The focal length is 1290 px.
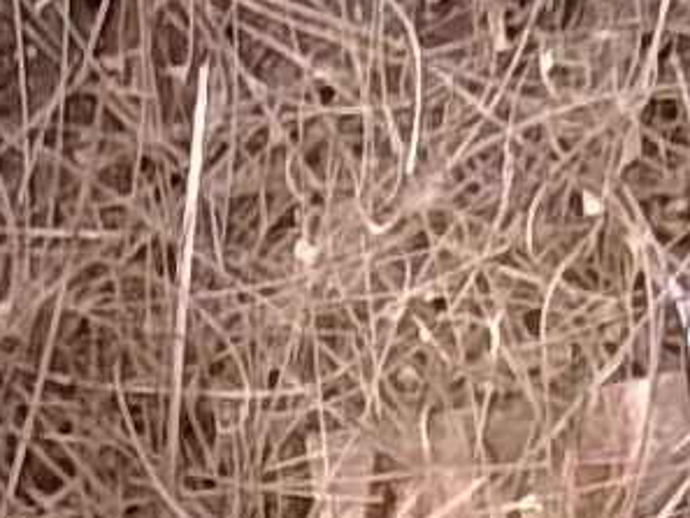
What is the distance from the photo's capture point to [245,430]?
3.207 feet

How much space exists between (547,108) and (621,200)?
3.72 inches

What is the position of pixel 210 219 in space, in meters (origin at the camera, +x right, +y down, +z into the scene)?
(-0.107, -0.032, 1.027)

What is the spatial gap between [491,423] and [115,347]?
29.3cm

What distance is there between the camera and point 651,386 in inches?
37.74

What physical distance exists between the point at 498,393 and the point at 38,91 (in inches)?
17.24

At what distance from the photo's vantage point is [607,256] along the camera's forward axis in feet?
3.300

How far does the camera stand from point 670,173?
104.1cm

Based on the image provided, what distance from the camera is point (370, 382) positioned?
991mm

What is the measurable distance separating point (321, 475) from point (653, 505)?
0.244 meters

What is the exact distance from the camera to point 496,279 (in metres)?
1.013

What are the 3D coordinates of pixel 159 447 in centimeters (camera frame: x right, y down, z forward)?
(-13.9, 14.0, 98.2)

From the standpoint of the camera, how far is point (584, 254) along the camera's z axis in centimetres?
100.4

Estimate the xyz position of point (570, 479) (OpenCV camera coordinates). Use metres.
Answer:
(0.164, 0.160, 0.954)

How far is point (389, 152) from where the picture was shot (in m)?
1.019

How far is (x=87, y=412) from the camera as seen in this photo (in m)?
0.997
